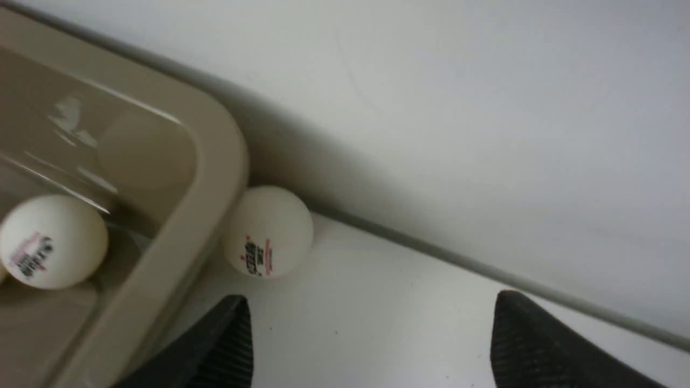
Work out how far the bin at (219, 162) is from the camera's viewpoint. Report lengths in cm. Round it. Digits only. 15
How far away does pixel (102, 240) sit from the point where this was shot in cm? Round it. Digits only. 21
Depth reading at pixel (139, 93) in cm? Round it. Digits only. 16
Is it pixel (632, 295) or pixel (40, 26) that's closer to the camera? pixel (40, 26)
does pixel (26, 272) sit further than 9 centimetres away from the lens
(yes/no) Yes.
